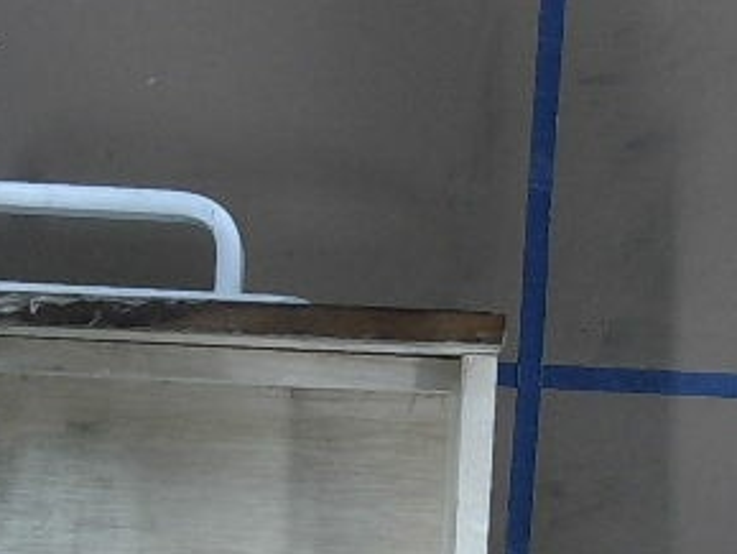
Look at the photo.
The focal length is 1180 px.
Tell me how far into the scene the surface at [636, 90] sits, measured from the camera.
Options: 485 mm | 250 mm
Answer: 485 mm
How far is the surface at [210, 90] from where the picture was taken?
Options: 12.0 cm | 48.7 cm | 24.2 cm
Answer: 48.7 cm
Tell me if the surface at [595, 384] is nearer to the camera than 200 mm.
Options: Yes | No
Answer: No
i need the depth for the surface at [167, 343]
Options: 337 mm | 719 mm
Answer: 337 mm
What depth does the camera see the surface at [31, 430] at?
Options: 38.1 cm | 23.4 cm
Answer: 38.1 cm
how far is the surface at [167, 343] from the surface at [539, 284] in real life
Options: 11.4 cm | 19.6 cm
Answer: 19.6 cm
